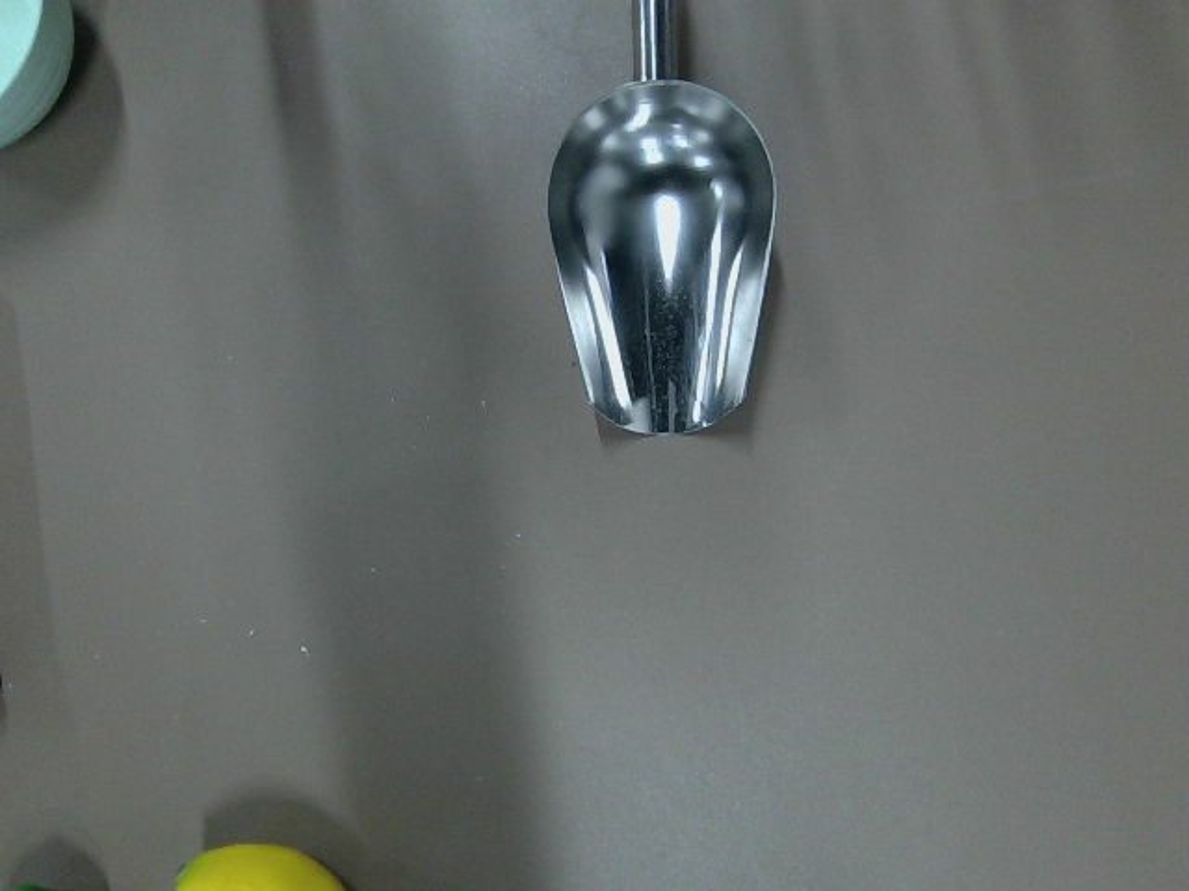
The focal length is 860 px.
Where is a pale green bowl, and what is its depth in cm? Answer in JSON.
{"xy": [34, 26], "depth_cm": 37.6}
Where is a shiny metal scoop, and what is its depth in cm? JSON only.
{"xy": [662, 193], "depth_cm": 36.4}
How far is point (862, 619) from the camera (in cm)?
38.4
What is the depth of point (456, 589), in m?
0.40
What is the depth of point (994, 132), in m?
0.39
